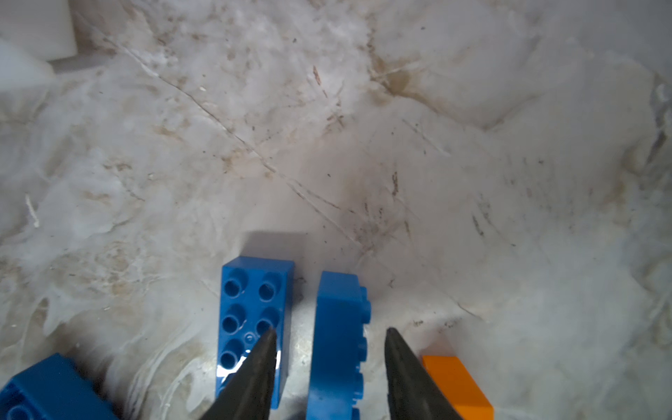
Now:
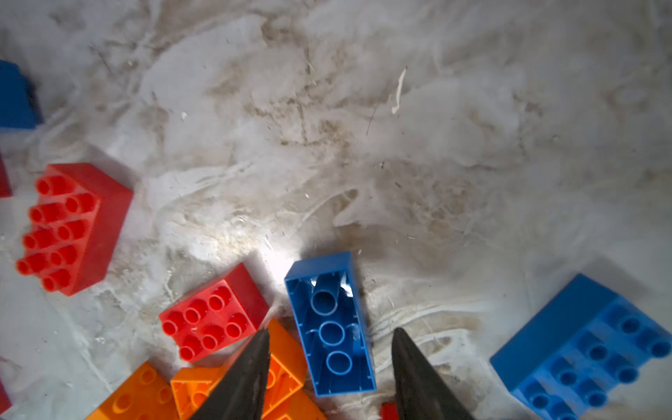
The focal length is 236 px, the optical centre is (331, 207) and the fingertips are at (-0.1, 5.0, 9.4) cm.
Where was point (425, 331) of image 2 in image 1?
[168, 380]
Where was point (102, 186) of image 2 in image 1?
out of view
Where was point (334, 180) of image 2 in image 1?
[25, 300]
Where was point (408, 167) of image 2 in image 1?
[70, 257]
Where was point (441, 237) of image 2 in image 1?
[126, 294]
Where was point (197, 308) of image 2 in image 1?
out of view
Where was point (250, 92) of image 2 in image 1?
out of view
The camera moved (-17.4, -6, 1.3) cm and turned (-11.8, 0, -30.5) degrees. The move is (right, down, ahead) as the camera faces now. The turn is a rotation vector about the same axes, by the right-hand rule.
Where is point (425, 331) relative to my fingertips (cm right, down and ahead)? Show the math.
In image 1: (168, 380)
Lens distortion: small
With the camera's turn undone = (168, 380) rotated by (11.8, 0, 30.5) degrees = (133, 223)
Parallax in x = 133 - 425 = -292 px
Pixels from centre = 133 - 331 = -198 px
Depth = (focal length * move right - pixels from centre * move ahead) / parallax = (236 * (-17.4) - (-198) * 1.3) / (-292) = (-4106.4 - (-257.4)) / (-292) = -3849 / (-292) = 13.2 cm
Right of the camera: about 5.3 cm
Down from the camera: about 6.5 cm
From the fingertips = (right, down, depth) - fingertips = (5.3, 6.5, 13.2) - (-0.1, 5.0, 9.4) = (5.4, 1.5, 3.8) cm
If I closed now, would that point be between the fingertips? no
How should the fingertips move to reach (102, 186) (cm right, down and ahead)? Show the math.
In image 1: out of view, so can't triangulate
Depth: about 12.8 cm
Right of the camera = (x - centre x) * depth / focal length = (102 - 331) * 12.8 / 236 = -12.4 cm
Down from the camera = (y - centre y) * depth / focal length = (186 - 207) * 12.8 / 236 = -1.1 cm
From the fingertips = (right, down, depth) - fingertips = (-12.4, -1.1, 12.8) - (-0.1, 5.0, 9.4) = (-12.3, -6.1, 3.4) cm
If I closed now, would that point be between the fingertips? no
